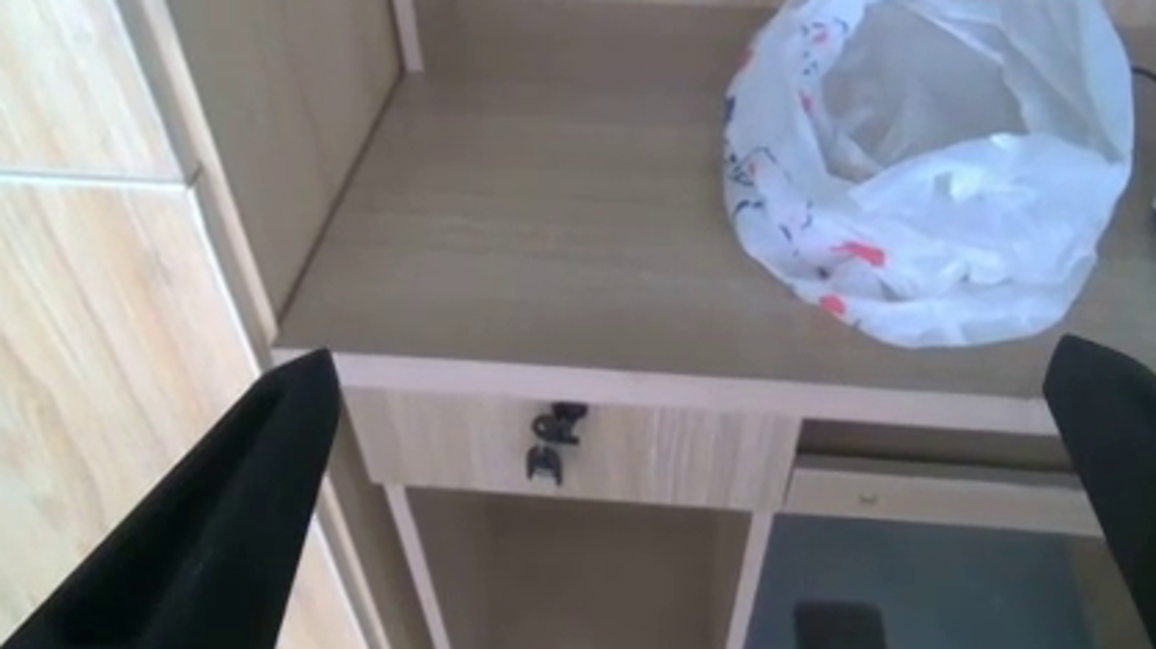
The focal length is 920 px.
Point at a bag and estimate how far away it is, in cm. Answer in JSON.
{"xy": [927, 159], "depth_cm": 45.7}
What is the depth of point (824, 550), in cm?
122.5
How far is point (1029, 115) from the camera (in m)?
0.637
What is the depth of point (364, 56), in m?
0.665
